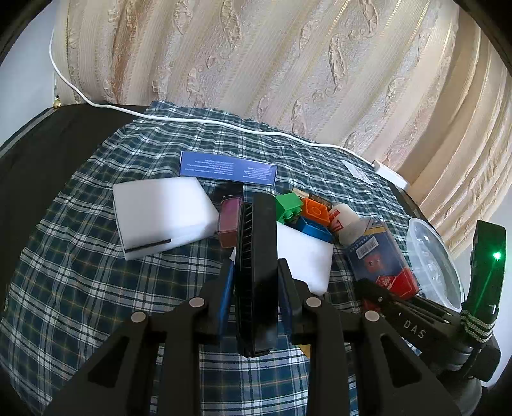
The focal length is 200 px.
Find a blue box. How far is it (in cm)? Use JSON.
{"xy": [194, 164], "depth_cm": 18.4}
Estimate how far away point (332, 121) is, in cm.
42.9
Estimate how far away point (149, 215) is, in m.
0.136
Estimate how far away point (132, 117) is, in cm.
29.7
